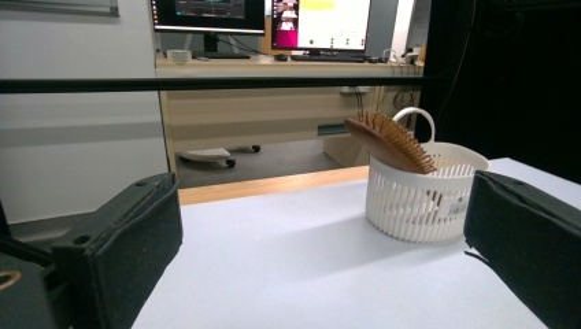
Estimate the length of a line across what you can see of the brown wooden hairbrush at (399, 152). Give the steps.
Real size ≈ 10.4 cm
Endpoints: (359, 115), (423, 173)
Apparent size = sqrt((423 - 359)^2 + (173 - 115)^2) = 86 px
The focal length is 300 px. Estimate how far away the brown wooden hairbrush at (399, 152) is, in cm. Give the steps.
Distance from the camera = focal length * real size / apparent size = 300 * 10.4 / 86 = 36.3 cm
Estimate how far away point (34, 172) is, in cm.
125.2
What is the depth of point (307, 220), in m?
0.431
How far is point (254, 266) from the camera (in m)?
0.341
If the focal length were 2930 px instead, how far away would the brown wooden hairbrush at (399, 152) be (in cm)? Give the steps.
Distance from the camera = focal length * real size / apparent size = 2930 * 10.4 / 86 = 354.3 cm
